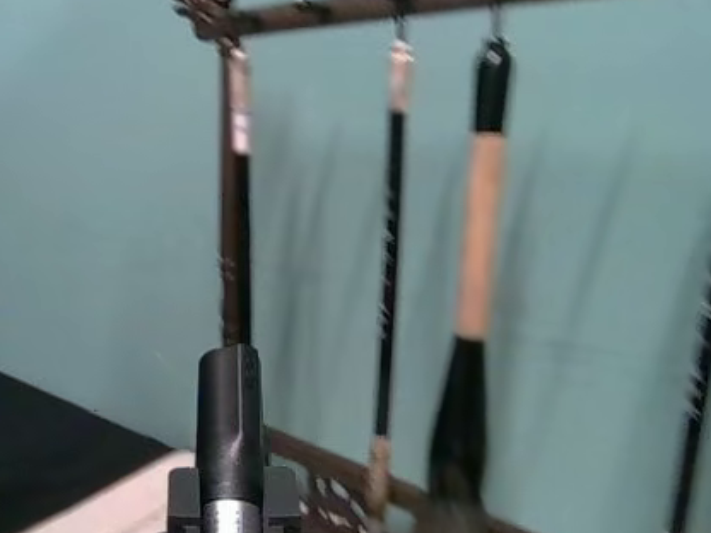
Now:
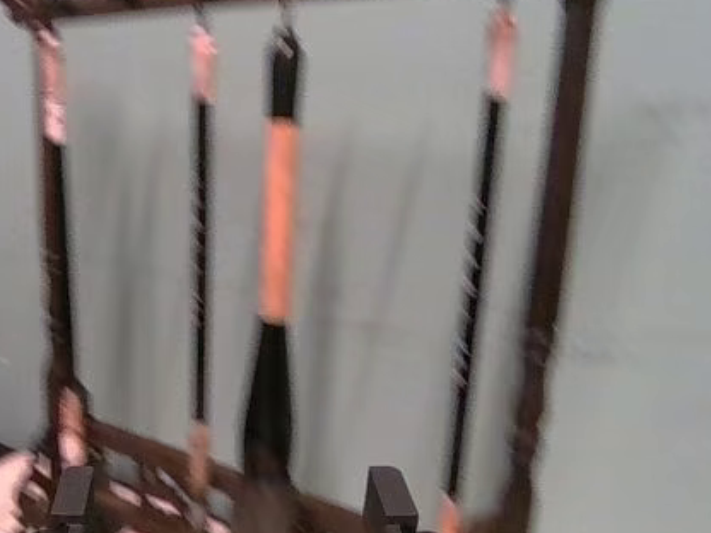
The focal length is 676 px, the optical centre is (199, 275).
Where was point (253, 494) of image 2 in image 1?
[442, 514]
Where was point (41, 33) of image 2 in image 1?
[229, 48]
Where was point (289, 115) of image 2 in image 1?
[497, 124]
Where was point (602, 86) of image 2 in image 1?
out of view
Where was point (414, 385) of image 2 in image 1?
[609, 409]
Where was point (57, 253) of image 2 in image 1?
[233, 261]
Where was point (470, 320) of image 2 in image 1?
[707, 345]
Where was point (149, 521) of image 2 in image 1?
[318, 532]
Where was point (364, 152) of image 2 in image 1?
[559, 161]
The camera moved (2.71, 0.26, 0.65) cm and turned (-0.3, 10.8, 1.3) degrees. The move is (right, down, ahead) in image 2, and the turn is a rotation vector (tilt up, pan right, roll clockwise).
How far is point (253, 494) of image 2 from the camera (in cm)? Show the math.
Same point in image 1: (442, 514)
Lens distortion: small
Corrected for the turn = (442, 514) rotated by (0.3, -10.8, -1.3) degrees = (310, 495)
Shift in x = 310 - 253 = 57 px
Pixels from centre = 310 - 199 = 111 px
Depth = (focal length * move right - pixels from centre * move ahead) / shift = (676 * 2.71 - 111 * 0.65) / 57 = (1831.96 - 72.15) / 57 = 1759.81 / 57 = 30.9 cm
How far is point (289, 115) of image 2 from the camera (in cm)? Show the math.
Same point in image 1: (497, 124)
Lens distortion: small
Corrected for the turn = (497, 124) rotated by (0.3, -10.8, -1.3) degrees = (352, 125)
Shift in x = 352 - 289 = 63 px
Pixels from centre = 352 - 199 = 153 px
Depth = (focal length * move right - pixels from centre * move ahead) / shift = (676 * 2.71 - 153 * 0.65) / 63 = (1831.96 - 99.45) / 63 = 1732.51 / 63 = 27.5 cm
